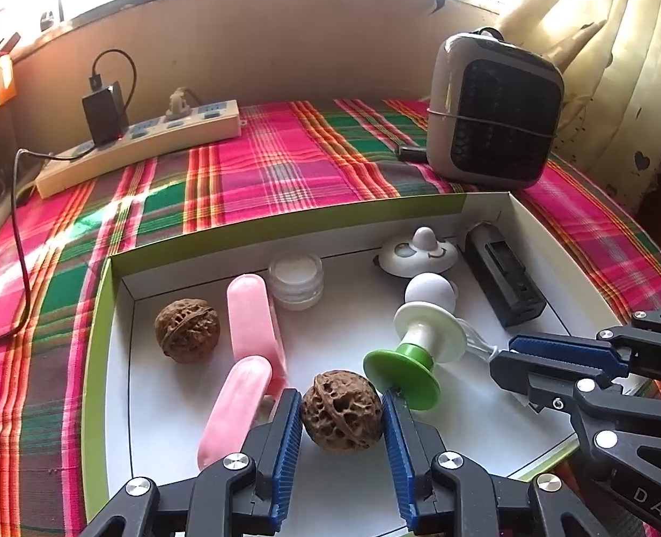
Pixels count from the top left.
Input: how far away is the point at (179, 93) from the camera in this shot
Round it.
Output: 12 inches or so.
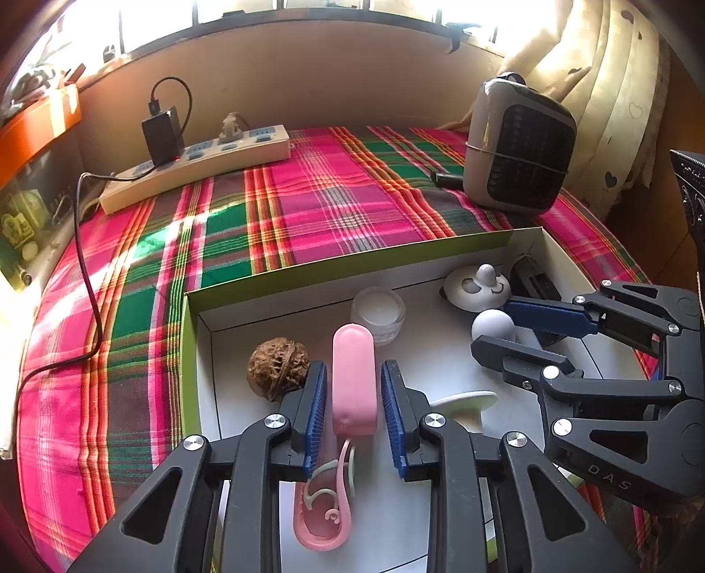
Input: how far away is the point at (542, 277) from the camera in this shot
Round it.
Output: 6 inches or so.
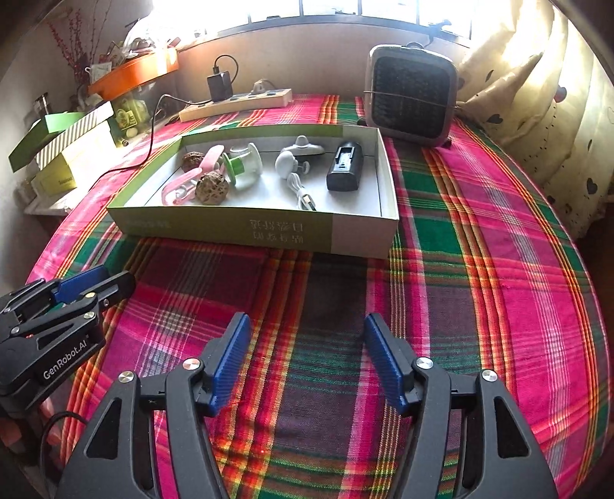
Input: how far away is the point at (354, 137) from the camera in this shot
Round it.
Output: 9 inches or so.
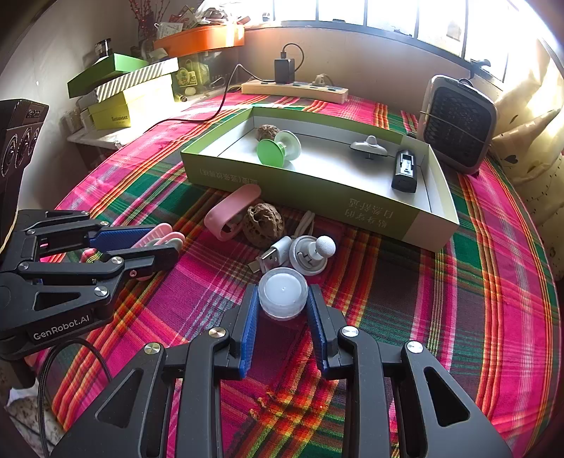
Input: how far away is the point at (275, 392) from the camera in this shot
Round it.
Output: 4 inches or so.
